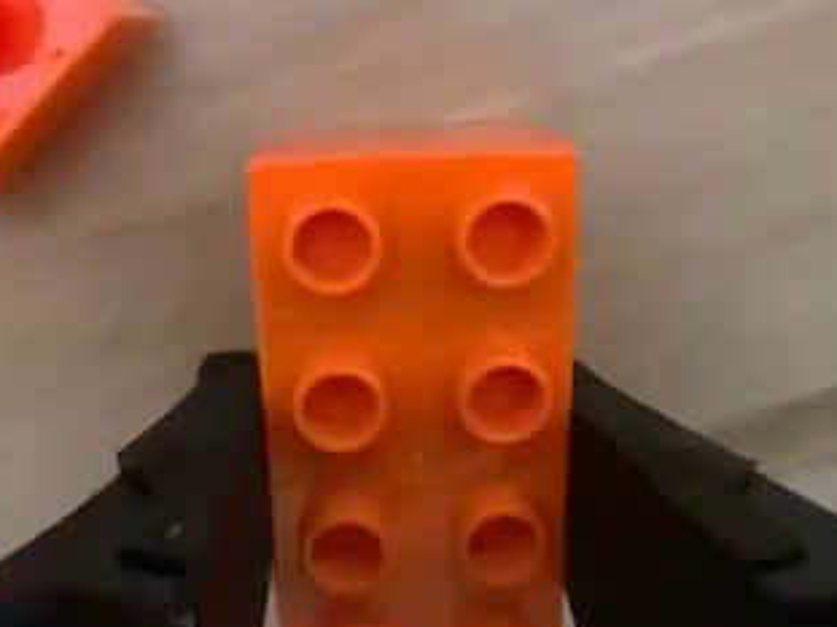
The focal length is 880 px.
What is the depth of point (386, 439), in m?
0.086
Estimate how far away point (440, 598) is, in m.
0.090
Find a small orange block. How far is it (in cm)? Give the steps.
Position in the image: (413, 235)
Endpoints: (267, 426), (566, 426)
Apparent span = 566 - 267 = 299 px
Actual span: about 2.9 cm
Distance from the camera = focal length * actual span / apparent span = 880 * 2.9 / 299 = 8.5 cm
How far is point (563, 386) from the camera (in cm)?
8.5
